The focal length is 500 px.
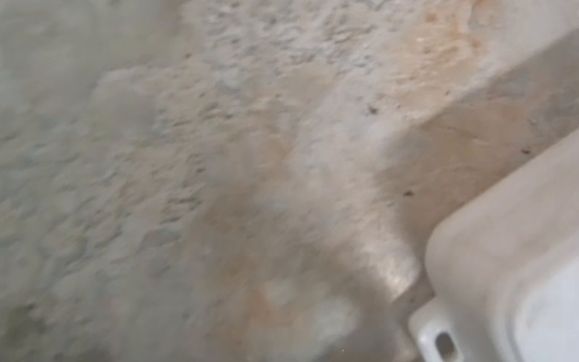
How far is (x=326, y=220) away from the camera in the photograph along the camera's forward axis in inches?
3.95

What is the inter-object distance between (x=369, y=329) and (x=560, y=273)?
1.71 inches

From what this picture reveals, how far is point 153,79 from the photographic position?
0.09 m

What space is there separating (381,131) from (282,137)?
2.0 cm

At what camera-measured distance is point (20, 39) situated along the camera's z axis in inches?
3.34

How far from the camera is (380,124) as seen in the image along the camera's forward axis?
97 millimetres

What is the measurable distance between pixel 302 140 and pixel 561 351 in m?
0.06

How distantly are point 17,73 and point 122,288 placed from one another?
3.9cm

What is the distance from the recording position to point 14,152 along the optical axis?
8.9cm

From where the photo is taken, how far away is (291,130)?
95 mm

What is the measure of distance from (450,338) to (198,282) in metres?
0.05

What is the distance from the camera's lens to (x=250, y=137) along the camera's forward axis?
3.71 inches

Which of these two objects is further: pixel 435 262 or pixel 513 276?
pixel 435 262

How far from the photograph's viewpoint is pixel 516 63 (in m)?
0.10

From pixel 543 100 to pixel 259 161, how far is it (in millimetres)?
62

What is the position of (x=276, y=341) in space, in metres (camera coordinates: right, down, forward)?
(-0.002, 0.029, 0.105)

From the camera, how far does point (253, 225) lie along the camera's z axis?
0.10 meters

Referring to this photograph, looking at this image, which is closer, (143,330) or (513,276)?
(513,276)

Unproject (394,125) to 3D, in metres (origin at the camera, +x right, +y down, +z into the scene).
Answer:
(0.021, -0.010, 0.098)

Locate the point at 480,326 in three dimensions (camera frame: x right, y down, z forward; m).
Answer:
(0.032, 0.022, 0.082)
